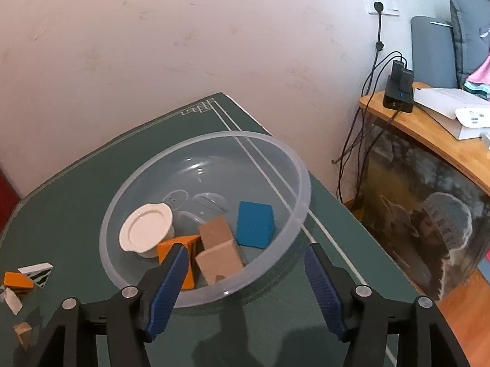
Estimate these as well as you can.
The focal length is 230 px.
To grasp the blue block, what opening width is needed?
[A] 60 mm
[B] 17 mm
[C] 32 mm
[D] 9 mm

C

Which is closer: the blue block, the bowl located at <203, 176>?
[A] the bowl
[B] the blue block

B

